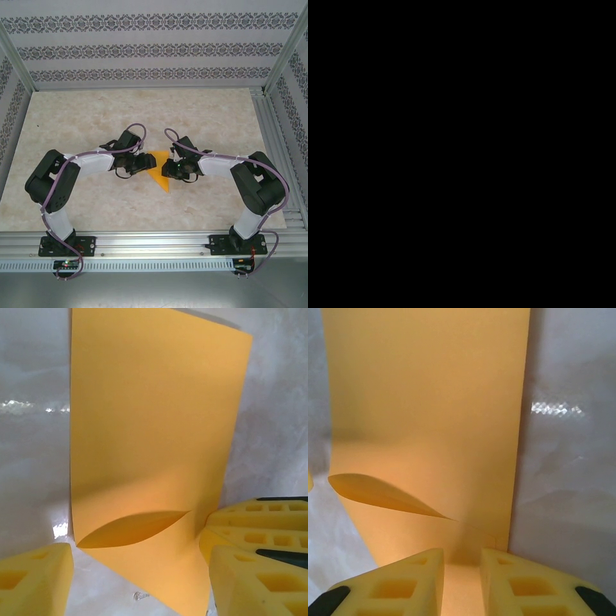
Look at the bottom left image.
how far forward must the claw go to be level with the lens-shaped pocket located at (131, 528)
Approx. 0.027 meters.

